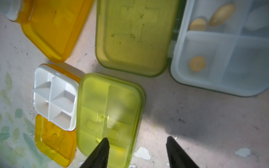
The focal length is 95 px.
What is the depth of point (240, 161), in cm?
9.2
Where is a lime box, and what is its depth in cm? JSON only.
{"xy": [109, 101], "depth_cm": 9.2}
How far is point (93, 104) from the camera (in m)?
0.098
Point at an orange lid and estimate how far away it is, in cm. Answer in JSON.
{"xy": [56, 141], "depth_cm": 15.7}
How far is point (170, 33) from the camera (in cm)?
8.3
